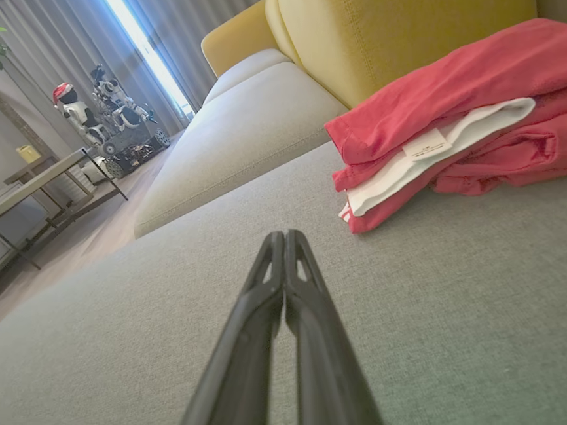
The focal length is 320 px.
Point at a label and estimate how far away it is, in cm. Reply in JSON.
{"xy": [430, 144], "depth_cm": 21.8}
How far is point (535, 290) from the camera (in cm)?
16.2
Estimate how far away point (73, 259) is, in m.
1.902
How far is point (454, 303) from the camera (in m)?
0.177
